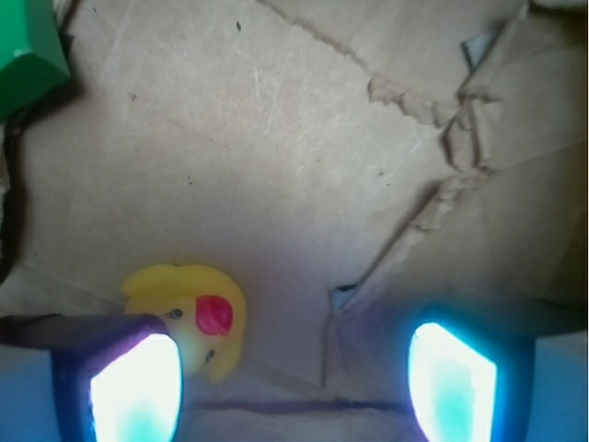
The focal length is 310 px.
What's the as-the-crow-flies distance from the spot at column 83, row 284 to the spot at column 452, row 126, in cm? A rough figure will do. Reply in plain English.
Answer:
The distance from the spot at column 83, row 284 to the spot at column 452, row 126 is 11 cm.
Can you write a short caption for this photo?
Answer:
A toy duck on torn cardboard, seen from above by a robot's gripper camera.
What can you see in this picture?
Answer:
A yellow rubber duck with a reddish-pink beak lies on worn, torn cardboard between two glowing gripper fingers, with part of a green object in the top left corner.
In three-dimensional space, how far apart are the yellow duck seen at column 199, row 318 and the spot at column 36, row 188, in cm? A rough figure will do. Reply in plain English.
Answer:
The direct distance between the yellow duck seen at column 199, row 318 and the spot at column 36, row 188 works out to 6 cm.
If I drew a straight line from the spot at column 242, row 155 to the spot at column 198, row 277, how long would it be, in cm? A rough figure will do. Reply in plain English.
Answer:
The spot at column 198, row 277 lies at a distance from the spot at column 242, row 155 of about 3 cm.
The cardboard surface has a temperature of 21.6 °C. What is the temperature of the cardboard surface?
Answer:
21.6 °C
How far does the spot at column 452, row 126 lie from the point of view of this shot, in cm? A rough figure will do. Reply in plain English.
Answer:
Relative to the camera, the spot at column 452, row 126 sits at a depth of 8 cm.
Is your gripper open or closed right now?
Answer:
My gripper is open.
